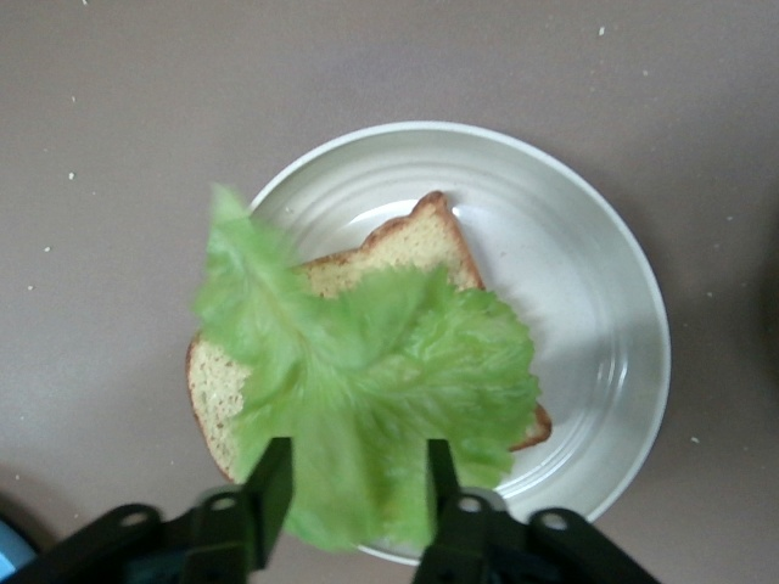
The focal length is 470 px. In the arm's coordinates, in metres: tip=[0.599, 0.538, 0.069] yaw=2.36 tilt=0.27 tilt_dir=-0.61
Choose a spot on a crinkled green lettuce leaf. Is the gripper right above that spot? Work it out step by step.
Crinkled green lettuce leaf: pixel (366, 364)
Spot straight below the gripper: (385, 428)
Error right in the image ≈ -0.008 m
Error up in the image ≈ 0.026 m
Image right, in the arm's axes = (cos(yaw), sin(yaw)) = (cos(2.36), sin(2.36)) = (-0.710, 0.704)
Image up, in the arm's axes = (-sin(yaw), cos(yaw)) = (-0.704, -0.710)
Move = error right * image right + error up * image up = -0.008 * (-0.710, 0.704) + 0.026 * (-0.704, -0.710) = (-0.013, -0.024) m
Target = tip + move = (0.599, 0.538) + (-0.013, -0.024) = (0.586, 0.514) m
Distance to move = sqrt((-0.013)^2 + (-0.024)^2) = 0.027 m
Lined up (within 0.02 m)? 0.027 >= 0.02, so no
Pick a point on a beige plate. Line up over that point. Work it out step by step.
Beige plate: pixel (610, 280)
Spot straight below the gripper: (385, 428)
Error right in the image ≈ 0.086 m
Error up in the image ≈ 0.060 m
Image right, in the arm's axes = (cos(yaw), sin(yaw)) = (cos(2.36), sin(2.36)) = (-0.710, 0.704)
Image up, in the arm's axes = (-sin(yaw), cos(yaw)) = (-0.704, -0.710)
Move = error right * image right + error up * image up = 0.086 * (-0.710, 0.704) + 0.060 * (-0.704, -0.710) = (-0.103, 0.018) m
Target = tip + move = (0.599, 0.538) + (-0.103, 0.018) = (0.496, 0.556) m
Distance to move = sqrt((-0.103)^2 + 0.018^2) = 0.105 m
Lined up to begin with (within 0.02 m)? 0.105 >= 0.02, so no
